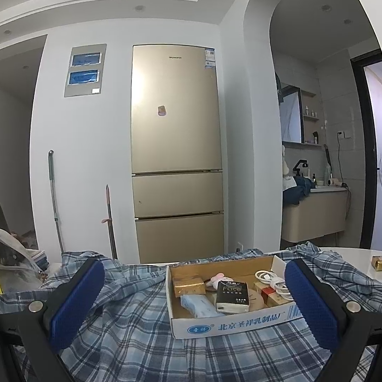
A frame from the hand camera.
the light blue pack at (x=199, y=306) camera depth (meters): 0.29
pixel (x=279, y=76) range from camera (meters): 1.87
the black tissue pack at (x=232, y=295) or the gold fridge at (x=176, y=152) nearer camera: black tissue pack
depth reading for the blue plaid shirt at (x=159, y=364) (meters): 0.20
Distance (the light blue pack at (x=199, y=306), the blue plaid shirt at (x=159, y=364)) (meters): 0.11
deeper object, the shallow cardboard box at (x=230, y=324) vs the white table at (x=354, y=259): white table
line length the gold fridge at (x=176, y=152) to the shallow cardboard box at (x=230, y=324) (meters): 1.03
